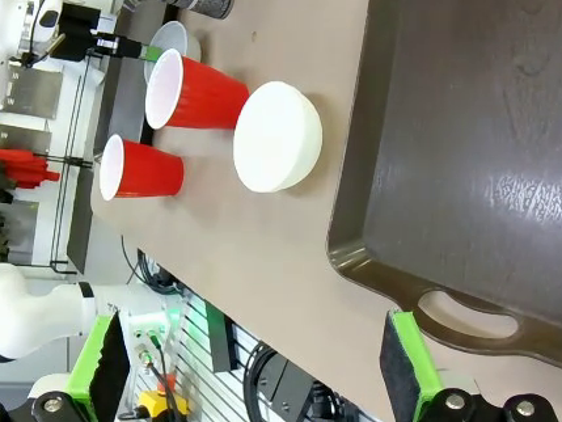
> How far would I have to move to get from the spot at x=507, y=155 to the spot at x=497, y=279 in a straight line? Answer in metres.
0.089 m
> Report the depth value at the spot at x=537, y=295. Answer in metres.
0.291 m
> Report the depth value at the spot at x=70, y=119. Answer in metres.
3.819 m
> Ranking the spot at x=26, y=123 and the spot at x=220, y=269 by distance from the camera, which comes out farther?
the spot at x=26, y=123
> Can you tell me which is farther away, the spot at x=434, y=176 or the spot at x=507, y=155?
the spot at x=434, y=176
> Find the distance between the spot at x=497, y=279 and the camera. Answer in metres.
0.317 m
